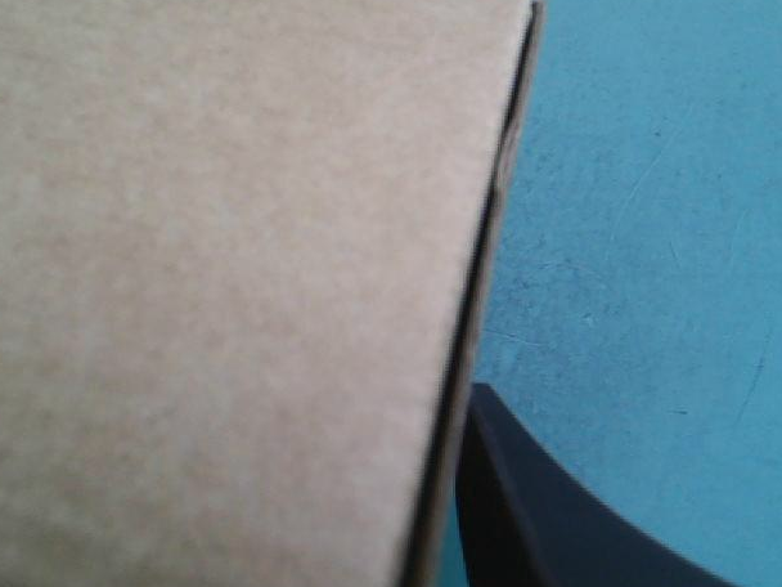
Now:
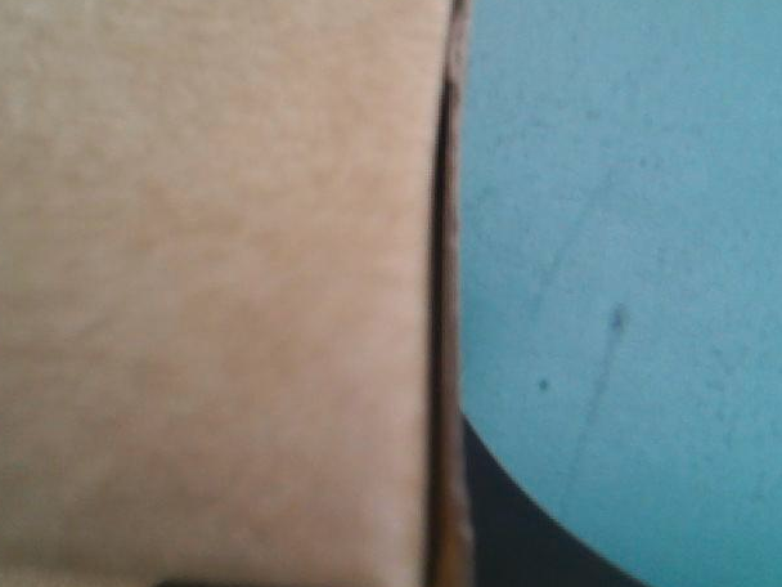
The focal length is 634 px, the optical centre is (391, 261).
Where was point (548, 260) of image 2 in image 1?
out of view
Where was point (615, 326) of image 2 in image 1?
out of view
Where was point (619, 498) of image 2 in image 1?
out of view
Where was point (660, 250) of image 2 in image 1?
out of view
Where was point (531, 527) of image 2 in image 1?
on the gripper
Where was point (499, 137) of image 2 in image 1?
[777, 140]
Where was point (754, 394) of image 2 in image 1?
out of view
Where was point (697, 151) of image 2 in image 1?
out of view
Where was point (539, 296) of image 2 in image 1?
out of view
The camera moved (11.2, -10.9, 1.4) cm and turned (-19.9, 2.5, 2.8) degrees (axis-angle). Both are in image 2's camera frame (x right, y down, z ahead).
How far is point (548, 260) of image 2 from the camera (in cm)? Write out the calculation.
Same point in image 1: out of view, so can't triangulate
Depth by eye ≈ 24.1 cm
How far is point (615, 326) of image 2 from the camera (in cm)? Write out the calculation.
Same point in image 1: out of view, so can't triangulate
Depth by eye ≈ 24.2 cm
